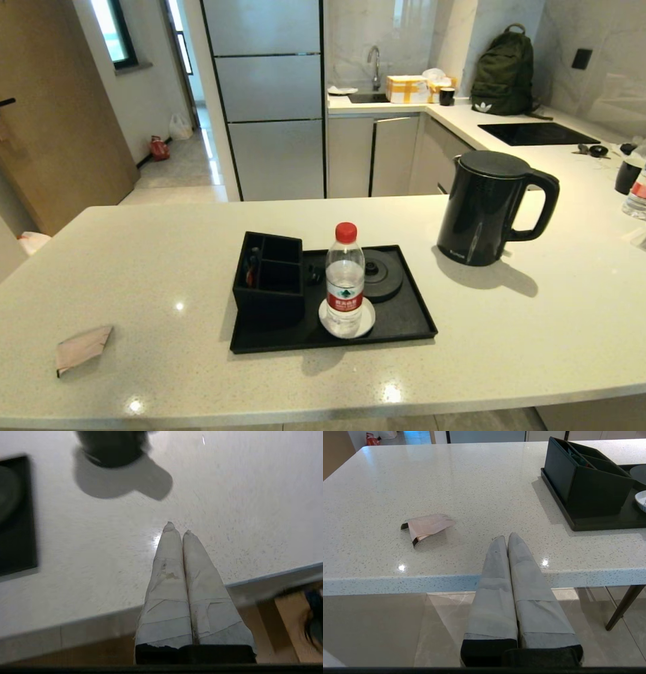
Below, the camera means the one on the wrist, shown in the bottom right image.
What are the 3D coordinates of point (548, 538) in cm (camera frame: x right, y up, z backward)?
(10.8, 2.4, -36.7)

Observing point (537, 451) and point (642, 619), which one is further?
point (642, 619)

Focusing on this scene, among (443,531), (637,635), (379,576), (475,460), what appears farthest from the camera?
(637,635)

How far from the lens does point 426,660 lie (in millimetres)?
1061

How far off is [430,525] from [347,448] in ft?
8.428

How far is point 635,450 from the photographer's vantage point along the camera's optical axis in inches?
26.97

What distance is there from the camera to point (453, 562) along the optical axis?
0.332 m

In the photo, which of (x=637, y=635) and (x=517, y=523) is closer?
(x=517, y=523)

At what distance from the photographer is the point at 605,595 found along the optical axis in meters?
1.276

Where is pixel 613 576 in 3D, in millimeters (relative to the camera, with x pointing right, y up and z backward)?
(185, -34, -310)

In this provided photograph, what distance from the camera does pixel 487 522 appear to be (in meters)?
0.402

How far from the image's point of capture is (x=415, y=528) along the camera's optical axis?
1.209ft

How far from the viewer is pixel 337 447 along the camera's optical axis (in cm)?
214.5

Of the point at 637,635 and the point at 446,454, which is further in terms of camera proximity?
the point at 637,635

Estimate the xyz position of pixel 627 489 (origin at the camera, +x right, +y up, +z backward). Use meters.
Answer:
(0.255, 0.113, -0.385)

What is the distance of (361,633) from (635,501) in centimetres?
76.9

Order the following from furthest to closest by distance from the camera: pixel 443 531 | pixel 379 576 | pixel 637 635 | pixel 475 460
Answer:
pixel 637 635 → pixel 475 460 → pixel 443 531 → pixel 379 576

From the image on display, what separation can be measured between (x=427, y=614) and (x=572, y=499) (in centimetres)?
106.3

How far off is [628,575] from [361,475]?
2.016 feet

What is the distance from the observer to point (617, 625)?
3.753 feet

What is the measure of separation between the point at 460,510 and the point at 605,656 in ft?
3.464

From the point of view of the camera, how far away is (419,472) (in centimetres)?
55.7

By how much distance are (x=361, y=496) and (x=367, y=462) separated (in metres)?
0.189
